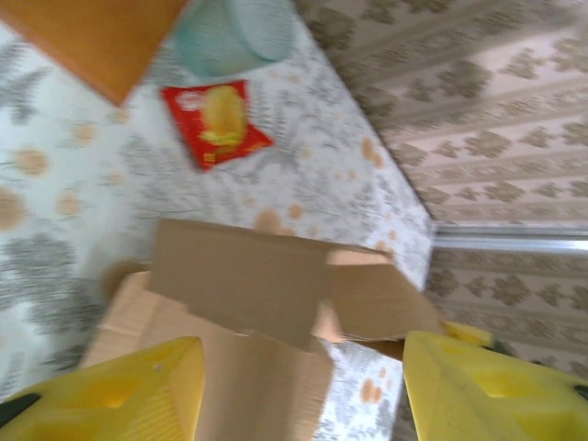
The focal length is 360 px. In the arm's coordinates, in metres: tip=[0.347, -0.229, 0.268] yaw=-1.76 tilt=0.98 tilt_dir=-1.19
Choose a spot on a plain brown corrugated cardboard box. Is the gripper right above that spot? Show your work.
Plain brown corrugated cardboard box: at (250, 291)
Going straight down, the gripper lands at: (27, 276)
Offset right in the image ~ 0.056 m
Offset up in the image ~ 0.000 m
Image right, in the arm's axes = (cos(yaw), sin(yaw)) = (cos(-1.76), sin(-1.76)) = (-0.188, -0.982)
Image up, in the arm's axes = (-sin(yaw), cos(yaw)) = (0.982, -0.188)
Move = offset right * image right + offset up * image up = 0.056 * (-0.188, -0.982) + 0.000 * (0.982, -0.188) = (-0.011, -0.055) m
Target = tip + move = (0.347, -0.229) + (-0.011, -0.055) = (0.336, -0.284) m
Distance to move = sqrt((-0.011)**2 + (-0.055)**2) = 0.056 m
Lined up (within 0.02 m)? 0.056 >= 0.02, so no
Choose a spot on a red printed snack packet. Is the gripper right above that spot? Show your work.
Red printed snack packet: at (209, 114)
Going straight down, the gripper lands at: (27, 276)
Offset right in the image ~ 0.137 m
Offset up in the image ~ 0.141 m
Image right, in the arm's axes = (cos(yaw), sin(yaw)) = (cos(-1.76), sin(-1.76)) = (-0.188, -0.982)
Image up, in the arm's axes = (-sin(yaw), cos(yaw)) = (0.982, -0.188)
Move = offset right * image right + offset up * image up = 0.137 * (-0.188, -0.982) + 0.141 * (0.982, -0.188) = (0.113, -0.161) m
Target = tip + move = (0.347, -0.229) + (0.113, -0.161) = (0.460, -0.390) m
Distance to move = sqrt(0.113**2 + (-0.161)**2) = 0.197 m
Lined up (within 0.02 m)? 0.197 >= 0.02, so no
